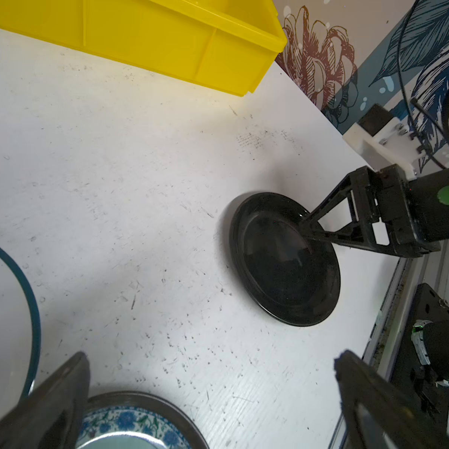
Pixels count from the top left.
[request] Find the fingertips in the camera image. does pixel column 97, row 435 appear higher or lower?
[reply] Lower
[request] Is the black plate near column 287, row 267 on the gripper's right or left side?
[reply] Right
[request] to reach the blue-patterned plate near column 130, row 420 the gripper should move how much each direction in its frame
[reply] 0.057 meters to the left, then 0.109 meters down, then 0.036 meters forward
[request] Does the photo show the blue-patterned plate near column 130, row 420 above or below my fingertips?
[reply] Below
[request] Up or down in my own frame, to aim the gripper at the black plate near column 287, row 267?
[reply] Down
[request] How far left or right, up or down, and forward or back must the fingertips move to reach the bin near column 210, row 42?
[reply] 0.002 meters to the left, then 0.132 meters up, then 0.327 meters forward
